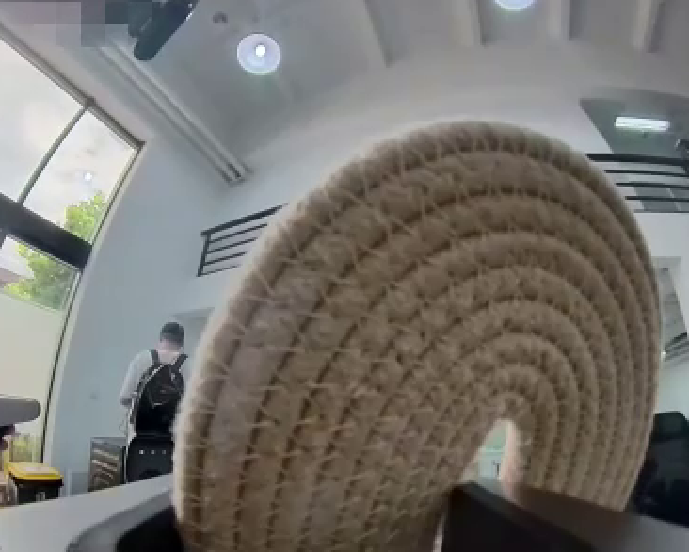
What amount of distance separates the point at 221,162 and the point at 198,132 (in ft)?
1.926

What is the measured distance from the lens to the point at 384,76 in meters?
4.102

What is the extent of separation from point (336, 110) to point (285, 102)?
1052mm

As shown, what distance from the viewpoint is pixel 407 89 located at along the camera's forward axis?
12.513 ft

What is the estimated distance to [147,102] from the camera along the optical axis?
3140 mm

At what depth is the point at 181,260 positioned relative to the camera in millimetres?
3474

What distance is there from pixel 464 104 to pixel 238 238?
341.0cm

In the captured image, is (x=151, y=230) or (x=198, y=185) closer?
(x=151, y=230)

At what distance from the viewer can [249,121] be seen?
15.765ft

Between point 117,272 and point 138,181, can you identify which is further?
point 138,181

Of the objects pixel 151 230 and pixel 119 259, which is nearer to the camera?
pixel 119 259

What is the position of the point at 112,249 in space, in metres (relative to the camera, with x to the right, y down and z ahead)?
(-2.503, -0.398, 2.578)

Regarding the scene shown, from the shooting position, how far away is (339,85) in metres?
4.383

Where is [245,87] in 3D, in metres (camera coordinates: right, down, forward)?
(-1.539, -3.124, 4.214)

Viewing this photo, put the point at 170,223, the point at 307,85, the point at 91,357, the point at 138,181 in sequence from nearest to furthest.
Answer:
1. the point at 91,357
2. the point at 138,181
3. the point at 170,223
4. the point at 307,85

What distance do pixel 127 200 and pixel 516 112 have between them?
186.88 inches

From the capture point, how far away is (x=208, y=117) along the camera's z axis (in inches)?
164.01

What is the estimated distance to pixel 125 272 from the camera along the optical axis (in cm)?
268.1

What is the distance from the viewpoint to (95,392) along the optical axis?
6.653 ft

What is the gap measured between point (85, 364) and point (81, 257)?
1.178 meters

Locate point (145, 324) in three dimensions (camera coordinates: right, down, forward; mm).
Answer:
(-2285, 478, 2791)

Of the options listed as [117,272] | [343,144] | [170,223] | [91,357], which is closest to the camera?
[91,357]

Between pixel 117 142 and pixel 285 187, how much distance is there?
2.363 meters
